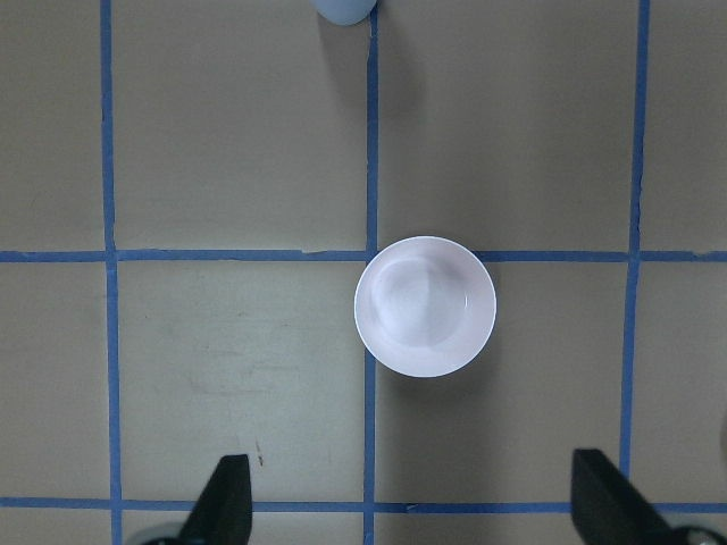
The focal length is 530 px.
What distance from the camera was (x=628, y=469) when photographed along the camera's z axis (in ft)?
1.63

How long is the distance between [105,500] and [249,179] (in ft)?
1.10

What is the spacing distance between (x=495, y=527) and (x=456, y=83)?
415mm

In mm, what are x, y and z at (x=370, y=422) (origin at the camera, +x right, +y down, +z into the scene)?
(4, 139, 495)

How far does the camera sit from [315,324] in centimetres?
48.9

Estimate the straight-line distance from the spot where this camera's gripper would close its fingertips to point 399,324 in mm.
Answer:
325

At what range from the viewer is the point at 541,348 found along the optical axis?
19.27 inches

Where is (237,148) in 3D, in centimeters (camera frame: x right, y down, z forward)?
(-11.7, -11.5, 47.9)

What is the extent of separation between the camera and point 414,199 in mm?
481

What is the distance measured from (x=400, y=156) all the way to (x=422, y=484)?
0.31 metres

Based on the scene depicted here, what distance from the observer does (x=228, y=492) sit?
0.12m

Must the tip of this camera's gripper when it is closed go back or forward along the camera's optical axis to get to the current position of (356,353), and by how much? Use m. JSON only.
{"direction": "forward", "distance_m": 0.330}

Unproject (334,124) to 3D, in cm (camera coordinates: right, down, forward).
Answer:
(-2.9, -13.6, 47.7)

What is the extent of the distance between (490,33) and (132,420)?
48.5 centimetres

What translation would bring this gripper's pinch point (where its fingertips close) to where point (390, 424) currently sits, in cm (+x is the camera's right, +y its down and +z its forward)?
(1.0, 8.3, 33.4)

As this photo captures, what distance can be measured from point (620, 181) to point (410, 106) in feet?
0.67

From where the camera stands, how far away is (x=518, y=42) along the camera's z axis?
18.54 inches

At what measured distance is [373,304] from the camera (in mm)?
478

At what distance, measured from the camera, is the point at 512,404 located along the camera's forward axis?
19.41 inches

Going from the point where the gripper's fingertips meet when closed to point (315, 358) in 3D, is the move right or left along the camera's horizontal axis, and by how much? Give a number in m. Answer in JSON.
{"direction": "left", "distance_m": 0.060}

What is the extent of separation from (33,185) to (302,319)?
0.903 feet

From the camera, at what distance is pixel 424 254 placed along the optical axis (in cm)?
46.9
